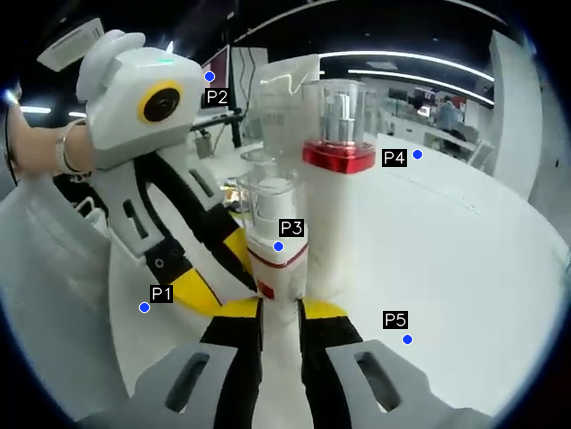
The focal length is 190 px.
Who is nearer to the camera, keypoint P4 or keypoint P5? Keypoint P5.
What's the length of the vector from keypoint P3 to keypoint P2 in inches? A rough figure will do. Approximately 32 inches.
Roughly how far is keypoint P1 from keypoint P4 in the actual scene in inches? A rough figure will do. Approximately 34 inches.
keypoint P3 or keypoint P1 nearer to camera Keypoint P3.
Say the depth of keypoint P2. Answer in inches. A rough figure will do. Approximately 22 inches.
